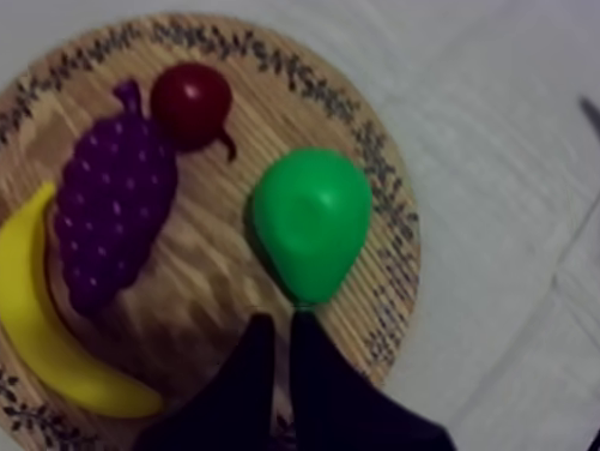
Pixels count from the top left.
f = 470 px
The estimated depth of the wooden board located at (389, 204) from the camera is 29 cm.
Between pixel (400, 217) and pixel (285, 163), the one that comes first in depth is pixel (285, 163).
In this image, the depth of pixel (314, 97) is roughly 31 cm.
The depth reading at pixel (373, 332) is 28 cm.
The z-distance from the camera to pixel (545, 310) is 31 cm.
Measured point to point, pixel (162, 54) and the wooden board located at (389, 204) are 19 cm apart.
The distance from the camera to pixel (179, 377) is 27 cm.
